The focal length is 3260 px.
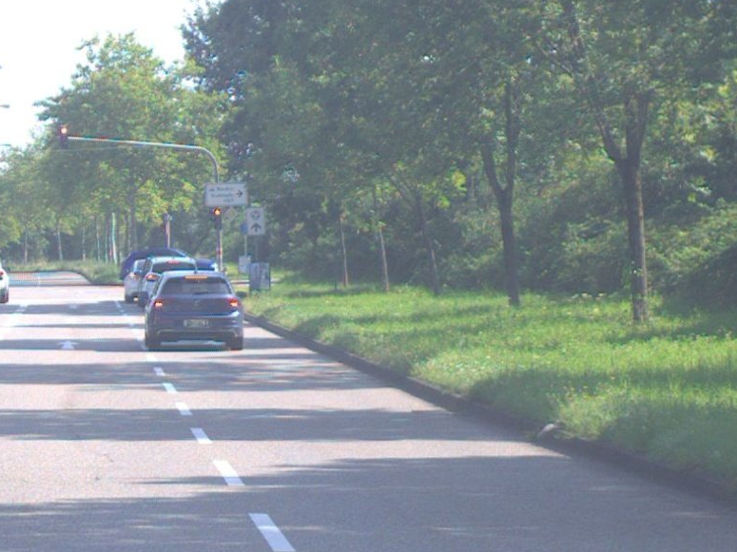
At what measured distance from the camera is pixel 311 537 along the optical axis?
18.3m

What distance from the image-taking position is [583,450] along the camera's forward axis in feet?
90.7

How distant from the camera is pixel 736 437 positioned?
23.1m

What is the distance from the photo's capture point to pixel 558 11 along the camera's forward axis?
5395 cm

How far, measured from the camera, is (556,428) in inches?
1184

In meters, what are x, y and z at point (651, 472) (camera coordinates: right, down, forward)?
(2.16, 1.49, 24.99)

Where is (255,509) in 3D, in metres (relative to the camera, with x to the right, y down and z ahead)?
(-0.72, 1.47, 20.62)

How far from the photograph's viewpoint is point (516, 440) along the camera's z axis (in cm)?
2941

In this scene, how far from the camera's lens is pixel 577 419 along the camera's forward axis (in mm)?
30079

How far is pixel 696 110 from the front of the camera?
48015 mm

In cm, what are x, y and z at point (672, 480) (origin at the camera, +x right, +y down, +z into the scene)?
(222, 148, 2397)

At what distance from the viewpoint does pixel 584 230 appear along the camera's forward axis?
256 feet
